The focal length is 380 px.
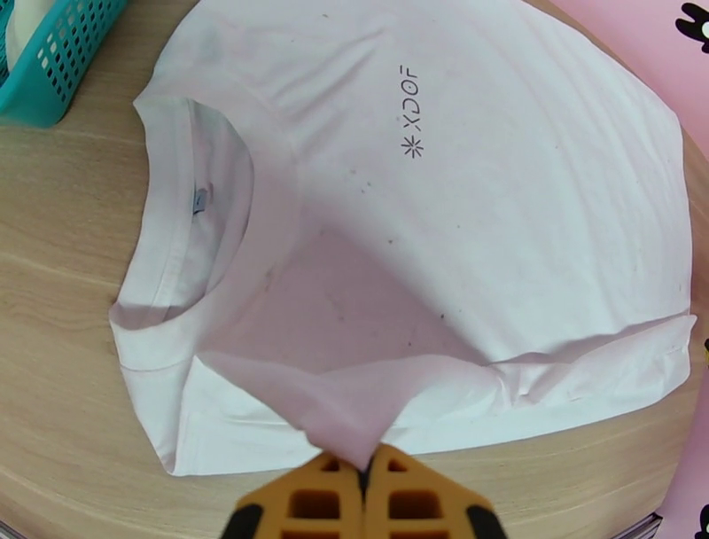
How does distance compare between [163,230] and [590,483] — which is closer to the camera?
[163,230]

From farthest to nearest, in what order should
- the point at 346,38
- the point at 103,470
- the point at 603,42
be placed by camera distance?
the point at 603,42
the point at 346,38
the point at 103,470

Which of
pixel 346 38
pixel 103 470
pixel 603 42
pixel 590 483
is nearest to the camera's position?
pixel 103 470

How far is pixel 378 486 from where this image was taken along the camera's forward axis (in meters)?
0.069

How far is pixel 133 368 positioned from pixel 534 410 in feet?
1.018

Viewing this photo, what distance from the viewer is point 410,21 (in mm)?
253

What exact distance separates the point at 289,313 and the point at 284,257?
3.4cm

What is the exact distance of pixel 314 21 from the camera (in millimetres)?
231

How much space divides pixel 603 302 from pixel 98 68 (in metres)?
0.486

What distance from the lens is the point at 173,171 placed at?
0.206 m

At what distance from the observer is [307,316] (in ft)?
0.752

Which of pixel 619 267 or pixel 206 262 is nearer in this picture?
pixel 206 262

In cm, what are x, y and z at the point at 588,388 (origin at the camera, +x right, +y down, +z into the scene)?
(22.6, 11.0, 30.3)

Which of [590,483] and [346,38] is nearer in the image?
[346,38]

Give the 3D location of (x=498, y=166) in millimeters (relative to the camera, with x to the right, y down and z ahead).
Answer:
(110, -88, 272)

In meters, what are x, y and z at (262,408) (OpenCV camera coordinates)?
(-0.061, 0.082, 0.219)

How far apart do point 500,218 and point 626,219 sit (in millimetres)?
194

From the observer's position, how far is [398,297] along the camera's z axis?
24.6cm

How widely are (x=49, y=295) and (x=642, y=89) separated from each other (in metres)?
0.720

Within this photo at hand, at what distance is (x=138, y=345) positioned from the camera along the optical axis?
0.628 ft

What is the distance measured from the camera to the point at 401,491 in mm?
68

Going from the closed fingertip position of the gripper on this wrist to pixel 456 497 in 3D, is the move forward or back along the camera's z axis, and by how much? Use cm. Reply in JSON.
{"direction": "back", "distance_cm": 2.7}

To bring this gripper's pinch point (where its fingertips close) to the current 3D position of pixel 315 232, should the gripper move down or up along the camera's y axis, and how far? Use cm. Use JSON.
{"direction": "up", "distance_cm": 7.6}

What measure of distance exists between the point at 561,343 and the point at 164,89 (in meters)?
0.373

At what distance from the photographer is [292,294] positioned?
227 millimetres

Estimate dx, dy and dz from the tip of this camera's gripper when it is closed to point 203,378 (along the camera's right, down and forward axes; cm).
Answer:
(-9.9, 1.4, 11.9)

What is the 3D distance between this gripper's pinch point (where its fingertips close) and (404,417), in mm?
163
